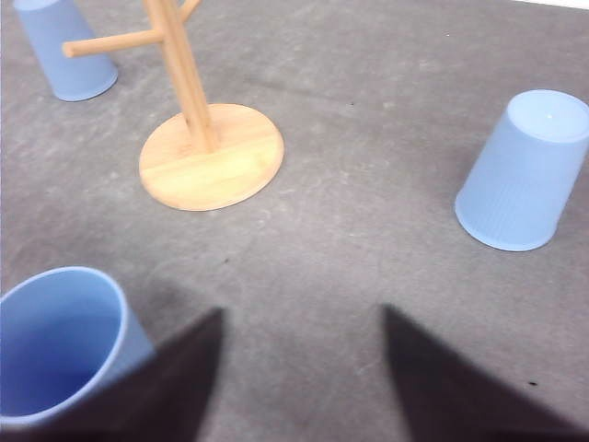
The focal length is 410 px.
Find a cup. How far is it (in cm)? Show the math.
Location: (512, 198)
Endpoints: (493, 246), (555, 91)
Size in the image = √((555 - 493)² + (246 - 91)²) = 167 px
True size ≈ 12.6 cm
Depth = focal length · true size / size in the image = 410 · 12.6 / 167 = 30.9 cm
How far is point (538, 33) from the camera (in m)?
0.54
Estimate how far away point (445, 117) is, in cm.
45.6
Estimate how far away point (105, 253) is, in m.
0.38
